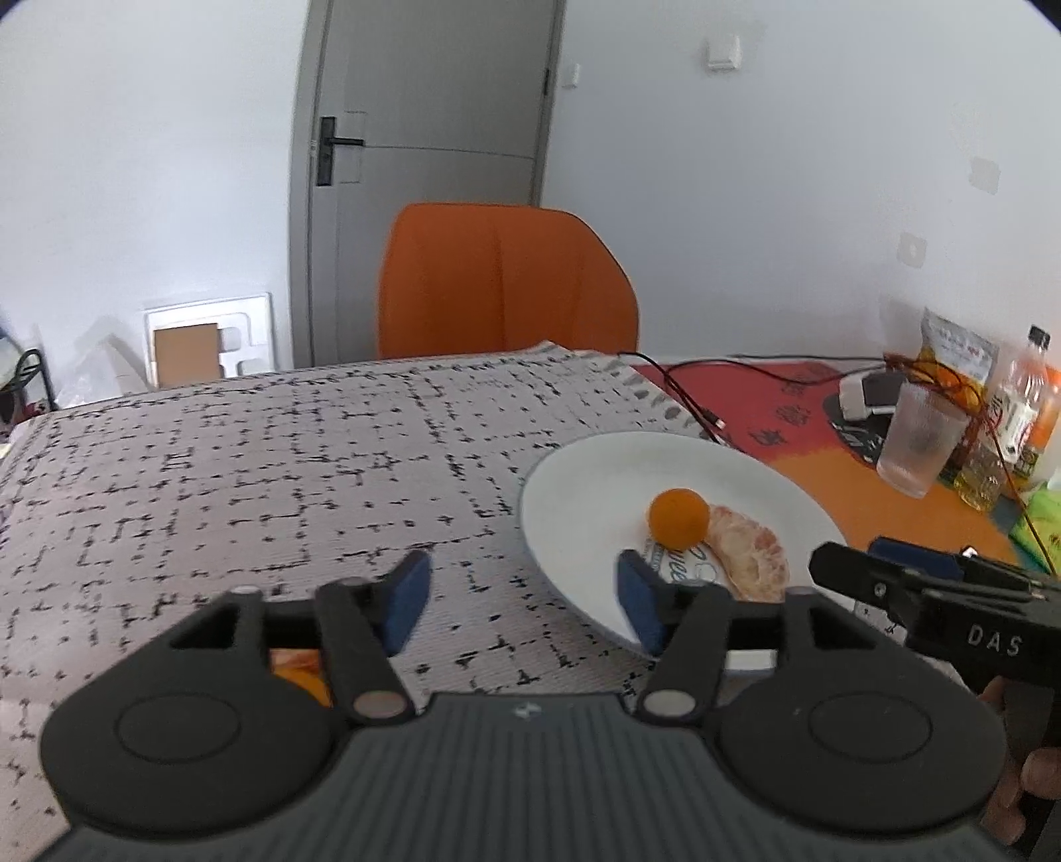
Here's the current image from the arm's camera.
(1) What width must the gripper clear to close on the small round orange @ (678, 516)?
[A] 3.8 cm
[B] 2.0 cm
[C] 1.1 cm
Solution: [A]
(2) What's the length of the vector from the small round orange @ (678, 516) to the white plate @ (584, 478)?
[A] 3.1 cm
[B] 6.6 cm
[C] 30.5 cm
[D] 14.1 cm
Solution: [B]
